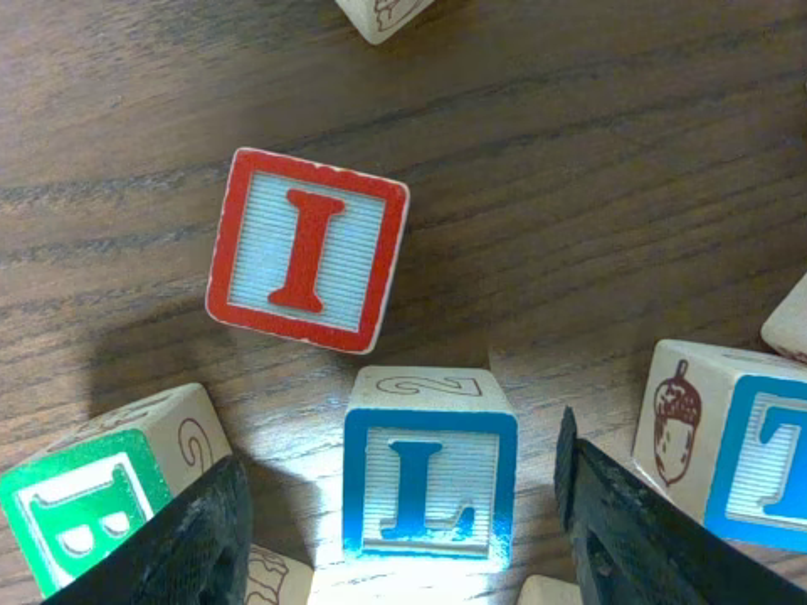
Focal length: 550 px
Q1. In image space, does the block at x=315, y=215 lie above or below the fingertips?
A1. above

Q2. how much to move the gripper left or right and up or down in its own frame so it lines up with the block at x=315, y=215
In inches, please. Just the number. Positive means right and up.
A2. (-0.5, 1.8)

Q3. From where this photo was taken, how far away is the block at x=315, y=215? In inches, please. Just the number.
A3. 3.5

